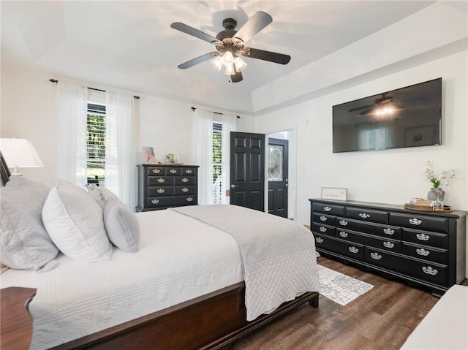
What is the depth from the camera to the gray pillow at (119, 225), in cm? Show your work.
Opposite edges: (116, 197), (127, 252)
Actual size parallel to the image plane ≈ 32.7 cm
Size in the image = √((127 − 116)² + (252 − 197)²) = 56 px
Focal length ≈ 220 px
Depth = focal length × actual size / size in the image = 220 × 32.7 / 56 = 128.5 cm
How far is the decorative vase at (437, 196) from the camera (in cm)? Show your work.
Opposite edges: (436, 187), (436, 205)
Actual size parallel to the image plane ≈ 20.2 cm
Size in the image = 205 − 187 = 18 px
Depth = focal length × actual size / size in the image = 220 × 20.2 / 18 = 246.9 cm
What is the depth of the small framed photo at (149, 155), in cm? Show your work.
Opposite edges: (147, 146), (151, 163)
Actual size parallel to the image plane ≈ 29.3 cm
Size in the image = √((151 − 147)² + (163 − 146)²) = 17 px
Depth = focal length × actual size / size in the image = 220 × 29.3 / 17 = 379.2 cm
